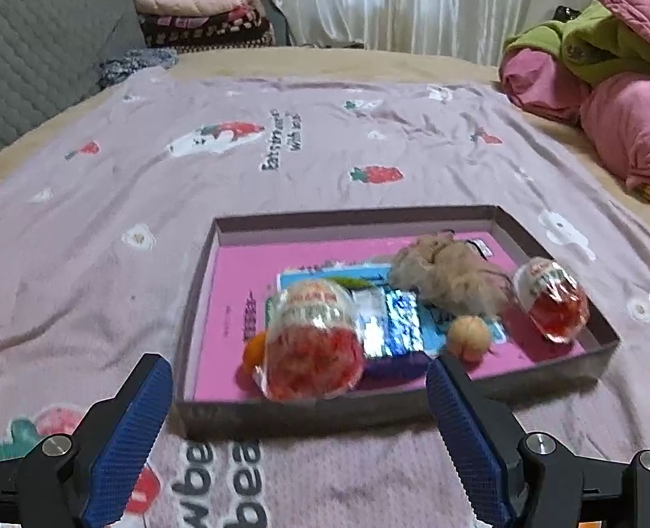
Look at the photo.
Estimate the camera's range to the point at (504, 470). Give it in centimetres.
6.9 centimetres.
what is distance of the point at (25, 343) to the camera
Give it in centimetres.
27.0 centimetres.
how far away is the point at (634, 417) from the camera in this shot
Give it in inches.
8.7 inches.
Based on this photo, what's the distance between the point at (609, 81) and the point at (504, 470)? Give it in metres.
0.899 metres.
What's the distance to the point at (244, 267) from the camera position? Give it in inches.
14.6 inches.
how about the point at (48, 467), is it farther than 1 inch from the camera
Yes.
